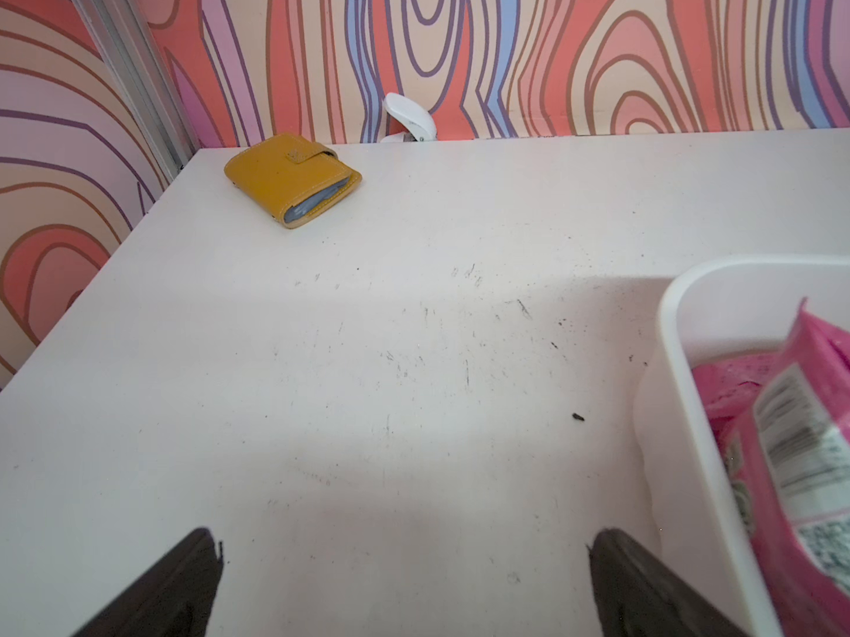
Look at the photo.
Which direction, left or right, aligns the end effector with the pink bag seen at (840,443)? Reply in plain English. Looks like right.
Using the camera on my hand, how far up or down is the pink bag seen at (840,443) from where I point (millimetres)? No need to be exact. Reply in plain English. Roughly 29 mm up.
